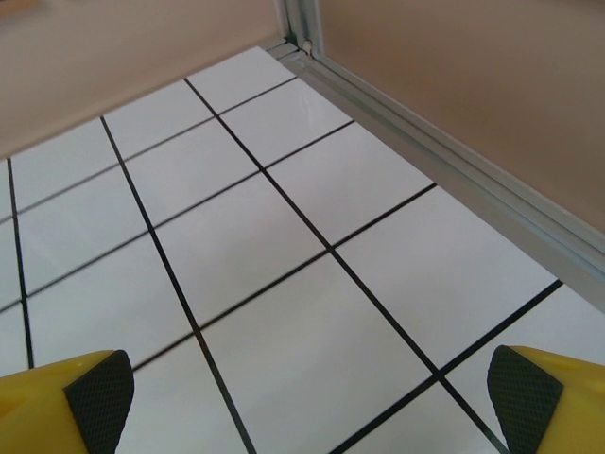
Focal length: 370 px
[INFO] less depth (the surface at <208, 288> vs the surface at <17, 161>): The surface at <208, 288>.
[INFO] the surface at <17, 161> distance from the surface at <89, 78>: 4.5 inches.
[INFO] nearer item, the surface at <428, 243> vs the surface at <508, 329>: The surface at <508, 329>.
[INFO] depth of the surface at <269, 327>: 8.8 inches.
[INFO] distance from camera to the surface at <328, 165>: 11.9 inches.
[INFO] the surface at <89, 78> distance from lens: 15.9 inches.
